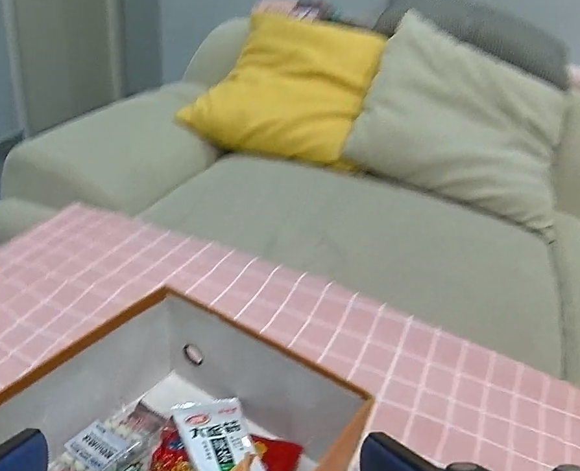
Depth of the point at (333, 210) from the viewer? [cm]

82.8 cm or so.

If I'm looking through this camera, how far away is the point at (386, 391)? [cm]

It's about 49.5 cm away.

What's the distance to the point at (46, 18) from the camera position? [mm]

That's 2125 mm.

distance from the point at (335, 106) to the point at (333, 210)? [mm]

Roughly 281 mm.

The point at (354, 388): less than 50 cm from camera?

yes

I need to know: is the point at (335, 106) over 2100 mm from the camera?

no

